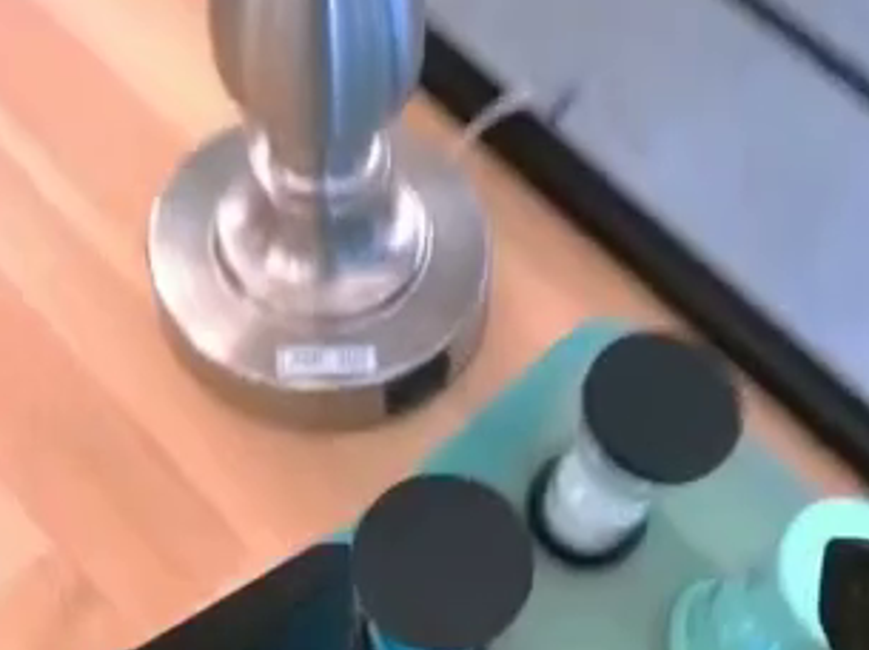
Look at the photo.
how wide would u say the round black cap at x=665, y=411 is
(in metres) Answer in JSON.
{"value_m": 0.045}

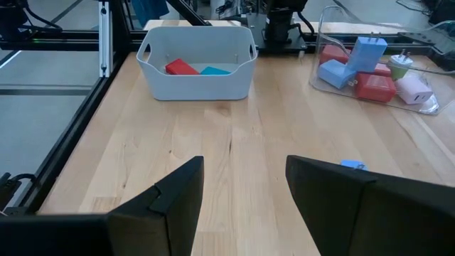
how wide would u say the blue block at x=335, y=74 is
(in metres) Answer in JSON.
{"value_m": 0.058}

